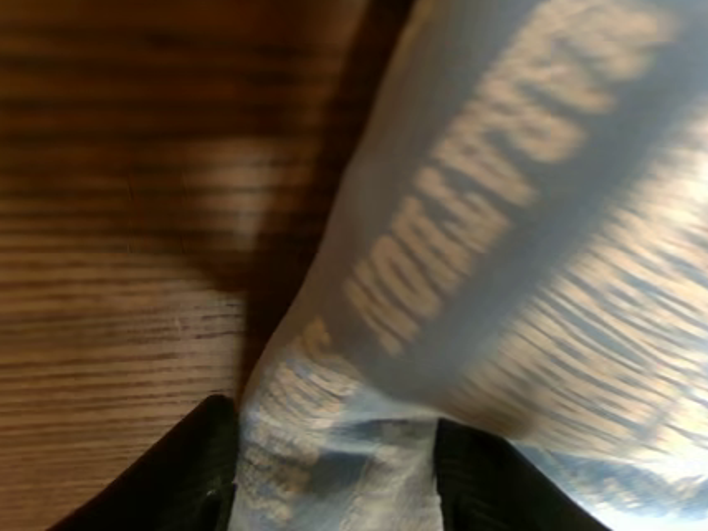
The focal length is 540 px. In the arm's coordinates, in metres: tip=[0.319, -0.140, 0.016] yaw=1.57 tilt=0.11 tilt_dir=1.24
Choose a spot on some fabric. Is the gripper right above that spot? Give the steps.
Fabric: pixel (583, 290)
Going straight down, the gripper lands at: (330, 378)
Error right in the picture ≈ 0.053 m
Error up in the picture ≈ 0.013 m
Picture right, in the arm's axes = (cos(yaw), sin(yaw)) = (cos(1.57), sin(1.57)) = (0.001, 1.000)
Picture up, in the arm's axes = (-sin(yaw), cos(yaw)) = (-1.000, 0.001)
Move = error right × picture right + error up × picture up = 0.053 × (0.001, 1.000) + 0.013 × (-1.000, 0.001) = (-0.013, 0.053) m
Goal = tip + move = (0.319, -0.140) + (-0.013, 0.053) = (0.306, -0.087) m
Length of the move = √((-0.013)² + 0.053²) = 0.055 m
Lined up (within 0.02 m)? 0.055 ≥ 0.02, so no
